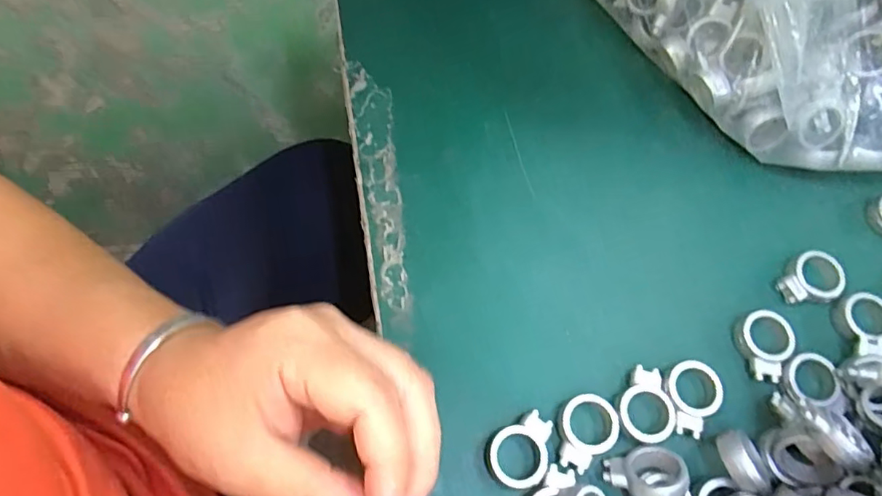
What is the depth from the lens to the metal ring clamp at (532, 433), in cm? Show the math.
Edge pixels: (527, 413), (527, 489)
Real span across the line of sight ≈ 3.4 cm
Apparent span = 489 - 413 = 76 px
Focal length ≈ 560 px
Depth = focal length * real span / apparent span = 560 * 3.4 / 76 = 25.1 cm
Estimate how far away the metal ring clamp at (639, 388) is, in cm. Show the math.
Edge pixels: (642, 366), (642, 443)
Real span across the line of sight ≈ 3.6 cm
Apparent span = 443 - 366 = 77 px
Depth = focal length * real span / apparent span = 560 * 3.6 / 77 = 26.2 cm
